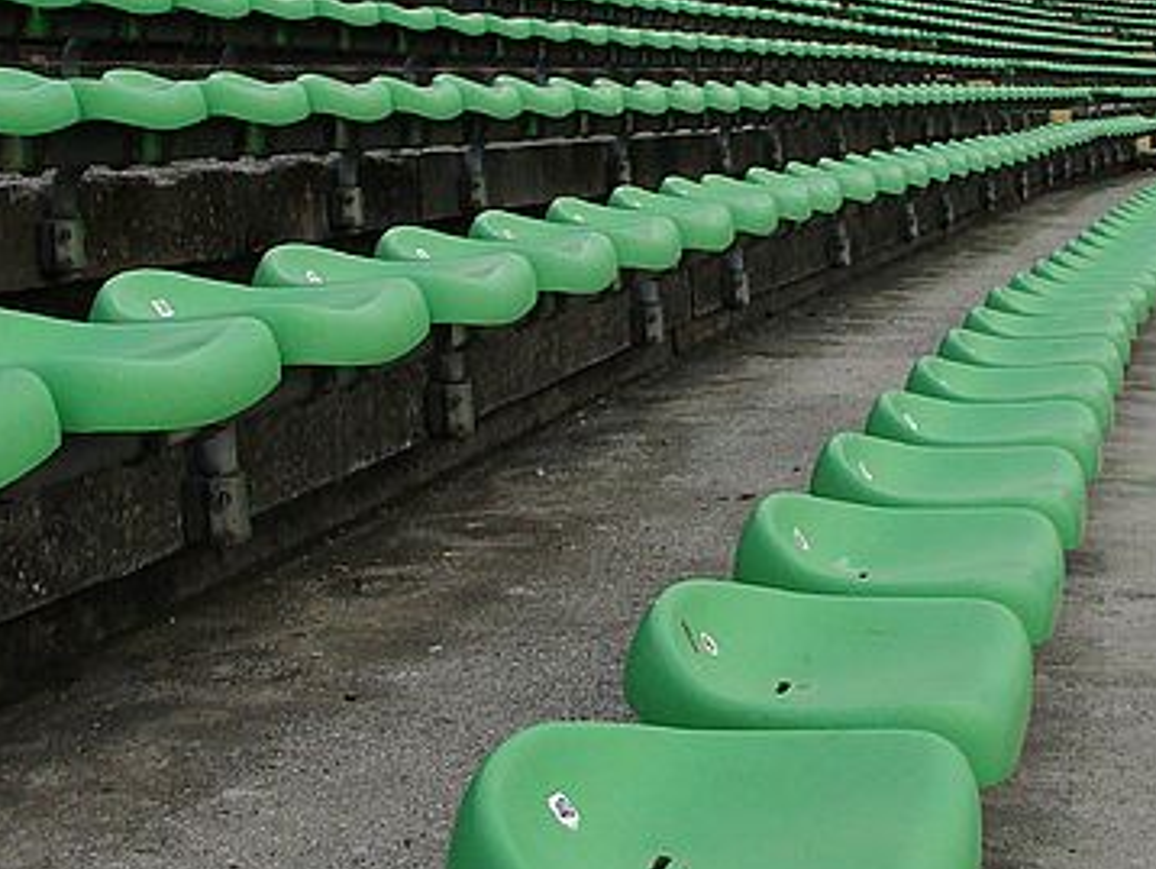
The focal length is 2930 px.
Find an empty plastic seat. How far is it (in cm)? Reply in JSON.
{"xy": [724, 848], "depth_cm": 236.2}
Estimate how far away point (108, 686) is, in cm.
330.7
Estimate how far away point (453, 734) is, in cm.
321.6
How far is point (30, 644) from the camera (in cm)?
329.0
